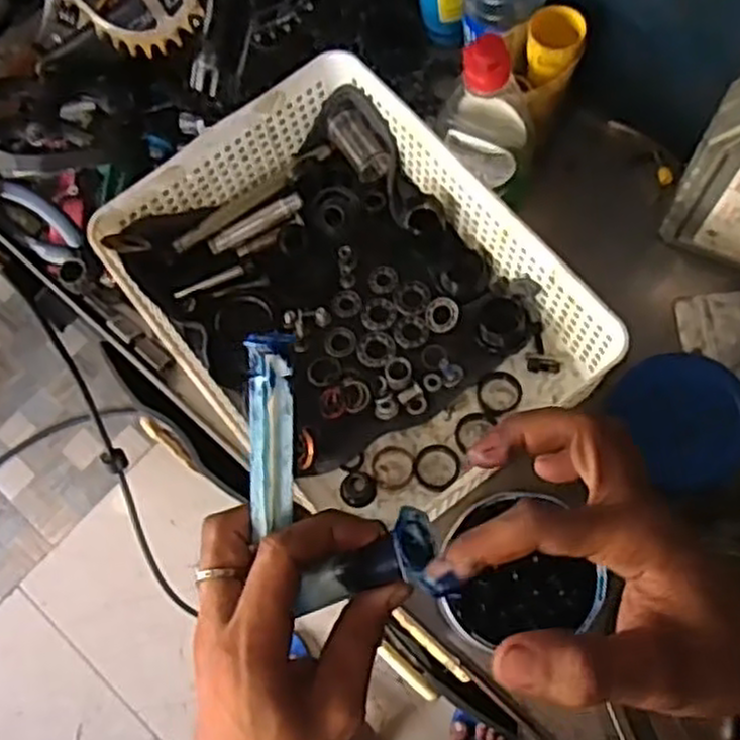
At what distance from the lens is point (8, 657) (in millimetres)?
1387

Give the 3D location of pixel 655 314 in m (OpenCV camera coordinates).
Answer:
(0.227, -0.042, 0.605)

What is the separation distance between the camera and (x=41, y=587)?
1435mm

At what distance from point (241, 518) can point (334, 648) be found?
6.9 centimetres

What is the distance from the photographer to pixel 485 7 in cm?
60.0

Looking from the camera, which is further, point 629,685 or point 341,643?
point 341,643

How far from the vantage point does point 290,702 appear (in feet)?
0.966

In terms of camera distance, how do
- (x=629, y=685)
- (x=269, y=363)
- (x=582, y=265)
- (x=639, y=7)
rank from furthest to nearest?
(x=582, y=265)
(x=639, y=7)
(x=269, y=363)
(x=629, y=685)

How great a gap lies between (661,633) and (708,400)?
0.332m

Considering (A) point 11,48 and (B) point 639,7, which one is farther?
(A) point 11,48

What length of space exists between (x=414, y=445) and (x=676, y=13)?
352 mm

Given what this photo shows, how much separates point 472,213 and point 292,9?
233mm

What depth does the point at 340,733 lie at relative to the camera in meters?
0.304

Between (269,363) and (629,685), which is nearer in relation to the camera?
(629,685)

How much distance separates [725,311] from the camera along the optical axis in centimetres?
59.1

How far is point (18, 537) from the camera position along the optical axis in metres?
1.461

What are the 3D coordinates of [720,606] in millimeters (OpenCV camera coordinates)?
(130, 88, 271)

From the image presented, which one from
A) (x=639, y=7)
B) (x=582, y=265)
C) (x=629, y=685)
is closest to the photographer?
(x=629, y=685)

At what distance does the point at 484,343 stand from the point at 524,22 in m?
0.233

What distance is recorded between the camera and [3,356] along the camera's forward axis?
159.5 centimetres

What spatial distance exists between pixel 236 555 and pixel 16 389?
1.390m

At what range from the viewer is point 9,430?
153.4cm

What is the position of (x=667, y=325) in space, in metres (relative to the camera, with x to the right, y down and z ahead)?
(0.235, -0.033, 0.601)
